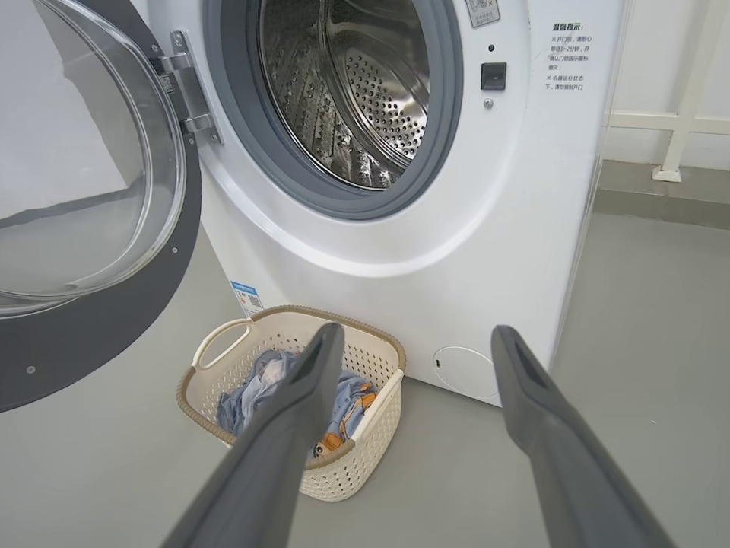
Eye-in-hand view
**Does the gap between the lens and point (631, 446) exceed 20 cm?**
Yep.

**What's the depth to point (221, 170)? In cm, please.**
57.8 cm.

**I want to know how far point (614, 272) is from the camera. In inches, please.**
31.0 in.

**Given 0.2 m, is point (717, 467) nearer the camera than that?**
Nope.

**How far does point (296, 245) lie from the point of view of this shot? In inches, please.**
22.9 in.

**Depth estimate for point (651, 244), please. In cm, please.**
85.0 cm.

